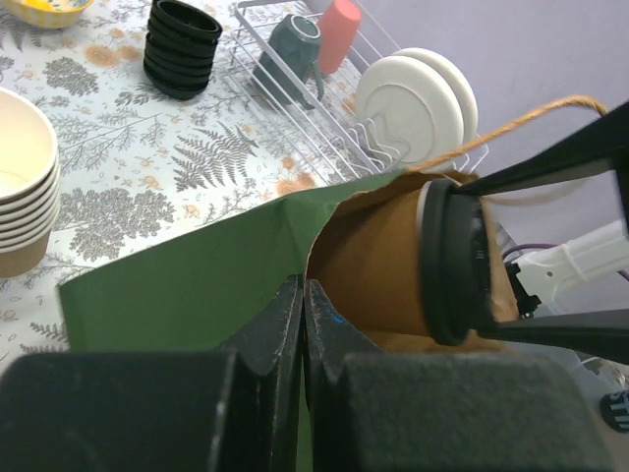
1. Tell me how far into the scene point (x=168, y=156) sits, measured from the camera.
49.6 cm
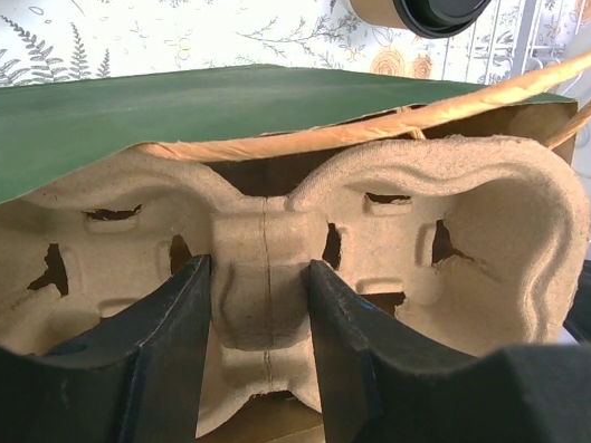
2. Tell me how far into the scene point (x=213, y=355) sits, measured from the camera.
14.9 cm
